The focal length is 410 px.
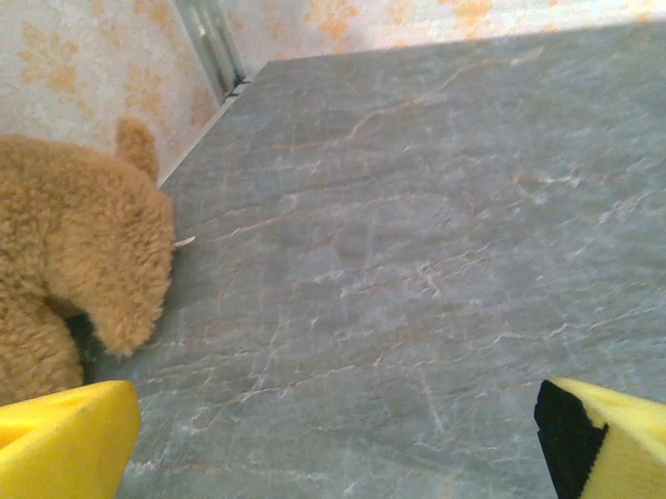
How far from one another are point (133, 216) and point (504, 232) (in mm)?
202

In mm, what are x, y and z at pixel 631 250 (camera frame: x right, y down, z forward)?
(148, 0, 197)

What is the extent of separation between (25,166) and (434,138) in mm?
248

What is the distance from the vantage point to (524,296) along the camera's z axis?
193mm

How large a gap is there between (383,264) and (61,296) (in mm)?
163

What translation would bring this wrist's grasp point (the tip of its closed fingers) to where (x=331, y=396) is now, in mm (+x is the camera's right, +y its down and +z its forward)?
(0, 30, 87)

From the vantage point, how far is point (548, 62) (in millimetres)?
336

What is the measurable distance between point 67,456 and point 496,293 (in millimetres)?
180

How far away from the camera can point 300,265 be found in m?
0.240

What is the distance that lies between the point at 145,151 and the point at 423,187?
7.16 inches

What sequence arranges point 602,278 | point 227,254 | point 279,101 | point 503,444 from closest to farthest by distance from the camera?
point 503,444 → point 602,278 → point 227,254 → point 279,101

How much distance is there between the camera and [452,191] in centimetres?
25.4

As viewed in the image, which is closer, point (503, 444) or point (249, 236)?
point (503, 444)

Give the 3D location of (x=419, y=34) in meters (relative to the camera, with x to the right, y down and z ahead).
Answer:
(0.095, -0.223, 0.419)

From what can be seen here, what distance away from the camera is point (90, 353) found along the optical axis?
222 millimetres

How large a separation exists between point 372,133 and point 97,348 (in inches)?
9.39

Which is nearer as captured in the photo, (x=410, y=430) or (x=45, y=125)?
(x=410, y=430)

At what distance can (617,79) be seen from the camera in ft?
0.976

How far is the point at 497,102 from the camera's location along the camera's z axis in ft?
1.024

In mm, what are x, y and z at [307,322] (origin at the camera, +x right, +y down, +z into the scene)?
(-10, 37, 211)

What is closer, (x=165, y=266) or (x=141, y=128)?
(x=165, y=266)

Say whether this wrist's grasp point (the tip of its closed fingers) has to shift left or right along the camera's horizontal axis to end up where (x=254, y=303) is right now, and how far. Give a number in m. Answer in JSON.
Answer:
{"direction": "left", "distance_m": 0.042}

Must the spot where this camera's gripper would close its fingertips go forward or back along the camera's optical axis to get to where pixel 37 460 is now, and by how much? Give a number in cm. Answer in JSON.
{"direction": "back", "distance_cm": 2.7}

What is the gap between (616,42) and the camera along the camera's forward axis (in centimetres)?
33.4

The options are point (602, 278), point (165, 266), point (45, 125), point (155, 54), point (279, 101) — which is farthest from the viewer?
point (155, 54)

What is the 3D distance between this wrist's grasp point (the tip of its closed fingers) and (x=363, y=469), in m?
0.082

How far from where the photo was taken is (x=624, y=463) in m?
0.066
